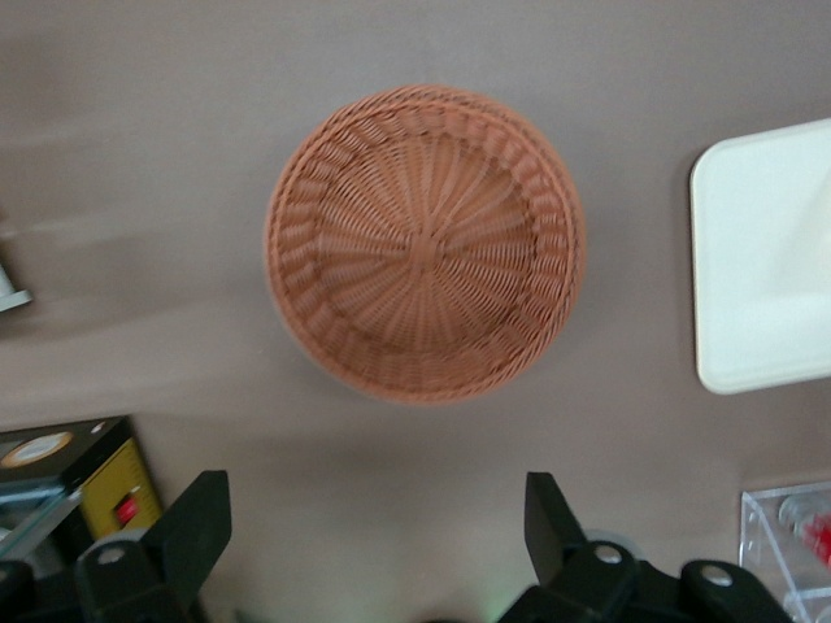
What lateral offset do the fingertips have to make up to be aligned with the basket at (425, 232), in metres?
0.020 metres to the right.

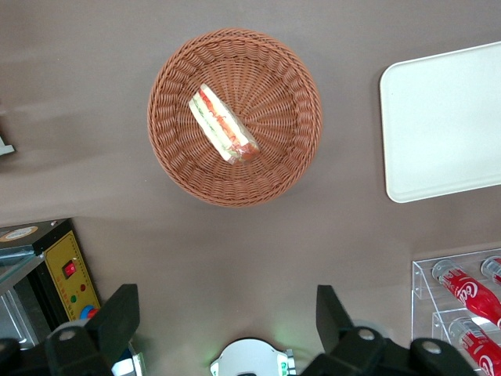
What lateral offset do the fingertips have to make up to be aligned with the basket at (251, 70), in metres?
0.013 metres to the right.

